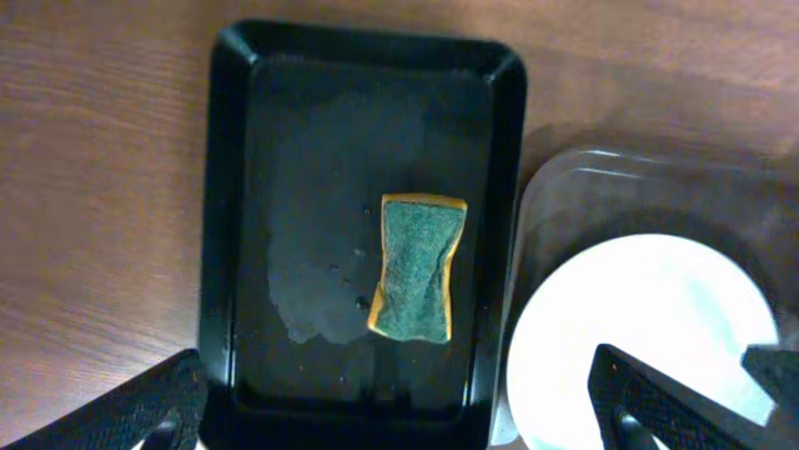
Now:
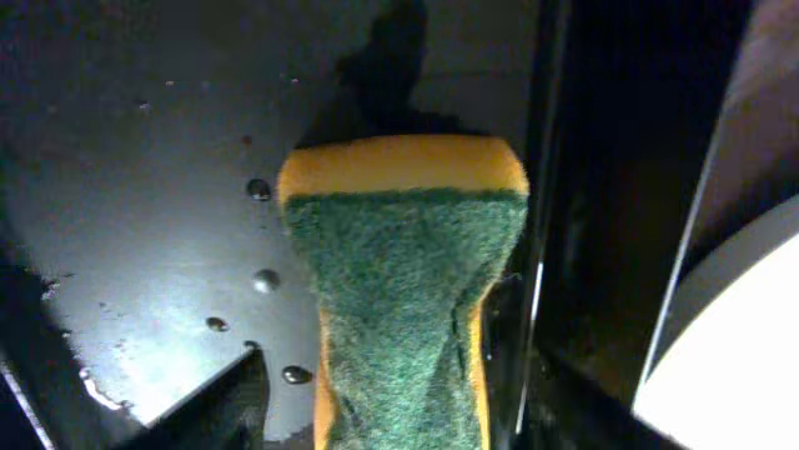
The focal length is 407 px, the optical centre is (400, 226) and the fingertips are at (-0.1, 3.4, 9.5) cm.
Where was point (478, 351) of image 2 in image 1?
[447, 281]
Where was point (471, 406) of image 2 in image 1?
[442, 301]
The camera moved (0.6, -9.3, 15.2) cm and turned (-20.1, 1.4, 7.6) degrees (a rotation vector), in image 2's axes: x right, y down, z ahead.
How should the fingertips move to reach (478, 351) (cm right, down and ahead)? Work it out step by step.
Same point in image 1: (447, 281)
Lens distortion: small
Corrected for the turn = (447, 281) rotated by (20.1, -1.4, -7.6) degrees = (435, 131)
Disparity in y = 131 - 351 = -220 px
Pixels from centre = 131 - 226 = -95 px
Depth = (focal length * move down - pixels from centre * move ahead) / disparity = (407 * (-9.3) - (-95) * 15.2) / (-220) = (-3785.1 - (-1444)) / (-220) = -2341.1 / (-220) = 10.6 cm
Right of the camera = (x - centre x) * depth / focal length = (478 - 400) * 10.6 / 407 = 2.0 cm
Down from the camera = (y - centre y) * depth / focal length = (351 - 226) * 10.6 / 407 = 3.3 cm
Offset = (right, down, depth) - fingertips = (2.0, 3.3, 10.6) - (-0.1, 3.4, 9.5) = (2.1, -0.1, 1.1) cm
Would the fingertips close on that exact spot? maybe
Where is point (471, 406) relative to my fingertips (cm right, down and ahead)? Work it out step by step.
Same point in image 1: (442, 301)
Lens distortion: small
Corrected for the turn = (442, 301) rotated by (20.1, -1.4, -7.6) degrees = (432, 152)
Disparity in y = 152 - 406 = -254 px
Pixels from centre = 152 - 226 = -74 px
Depth = (focal length * move down - pixels from centre * move ahead) / disparity = (407 * (-9.3) - (-74) * 15.2) / (-254) = (-3785.1 - (-1124.8)) / (-254) = -2660.3 / (-254) = 10.5 cm
Right of the camera = (x - centre x) * depth / focal length = (471 - 400) * 10.5 / 407 = 1.8 cm
Down from the camera = (y - centre y) * depth / focal length = (406 - 226) * 10.5 / 407 = 4.6 cm
Offset = (right, down, depth) - fingertips = (1.8, 4.6, 10.5) - (-0.1, 3.4, 9.5) = (1.9, 1.2, 1.0) cm
Would the fingertips close on that exact spot? maybe
